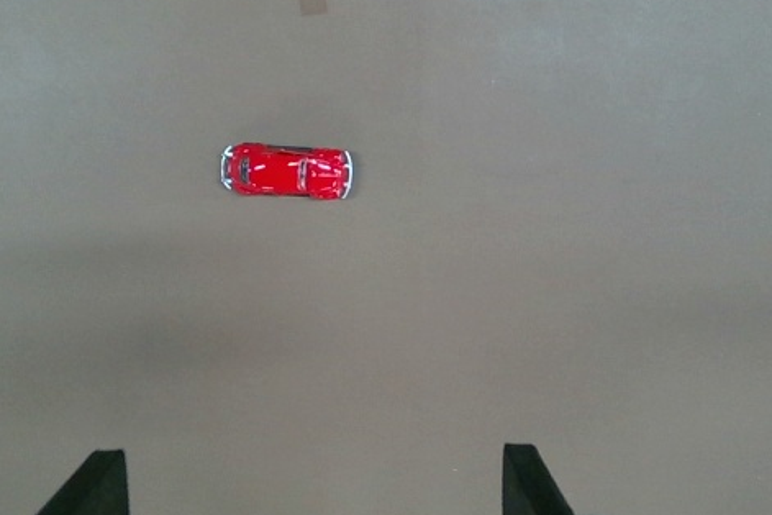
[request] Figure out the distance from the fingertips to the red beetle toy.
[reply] 41.0 cm.
